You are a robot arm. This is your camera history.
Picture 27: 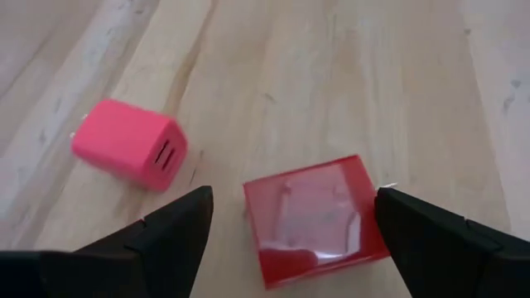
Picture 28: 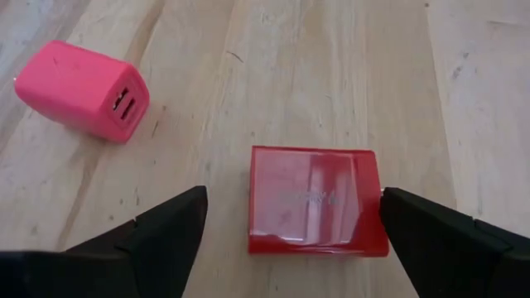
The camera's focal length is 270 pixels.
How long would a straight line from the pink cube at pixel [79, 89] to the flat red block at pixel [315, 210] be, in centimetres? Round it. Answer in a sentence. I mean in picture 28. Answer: They're about 11 cm apart.
